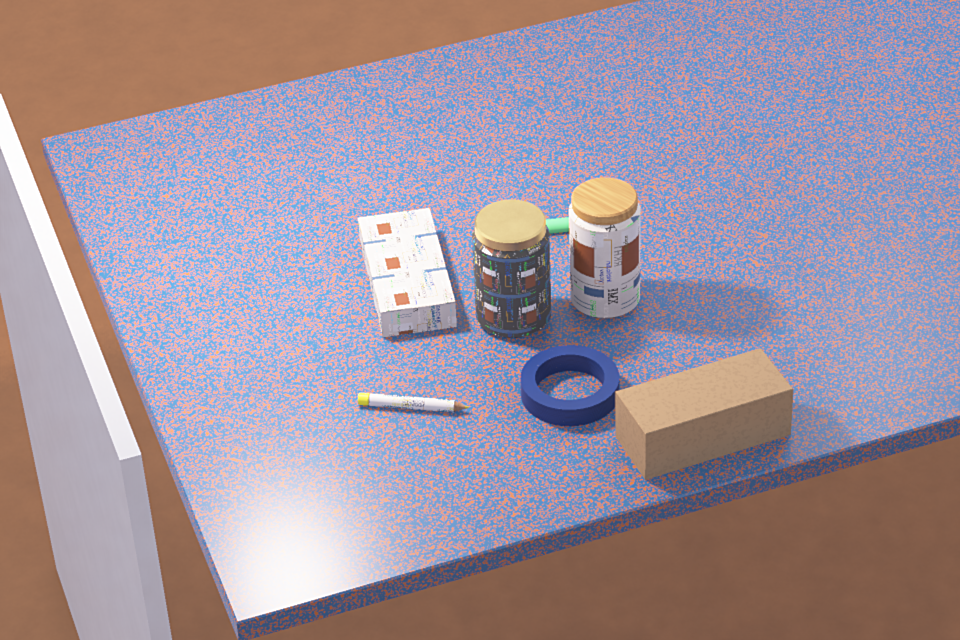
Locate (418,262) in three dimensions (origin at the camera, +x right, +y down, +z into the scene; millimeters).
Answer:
(-70, -66, 2821)

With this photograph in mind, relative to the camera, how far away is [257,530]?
2542 millimetres

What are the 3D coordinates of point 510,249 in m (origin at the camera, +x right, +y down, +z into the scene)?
(0.033, -0.077, 2.686)

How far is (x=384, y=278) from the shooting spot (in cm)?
280.0

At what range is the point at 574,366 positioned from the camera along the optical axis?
271.6cm

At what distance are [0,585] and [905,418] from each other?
4.869 ft

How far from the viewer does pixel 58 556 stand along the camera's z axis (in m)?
3.450

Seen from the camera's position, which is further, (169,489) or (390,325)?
(169,489)

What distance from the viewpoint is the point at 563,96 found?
3.140 meters

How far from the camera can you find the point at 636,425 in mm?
2558

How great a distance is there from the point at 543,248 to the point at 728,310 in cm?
23.9

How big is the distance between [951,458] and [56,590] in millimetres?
1331

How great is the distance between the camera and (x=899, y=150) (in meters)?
3.021

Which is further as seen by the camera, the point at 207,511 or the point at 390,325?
the point at 390,325

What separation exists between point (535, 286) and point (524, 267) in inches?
1.36

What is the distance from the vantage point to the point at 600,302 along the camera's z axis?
2.768 m

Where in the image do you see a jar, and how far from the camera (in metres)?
(604, 247), 2.718 metres

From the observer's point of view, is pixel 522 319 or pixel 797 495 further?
pixel 797 495

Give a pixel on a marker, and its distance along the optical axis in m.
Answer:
(410, 402), 2.672 m
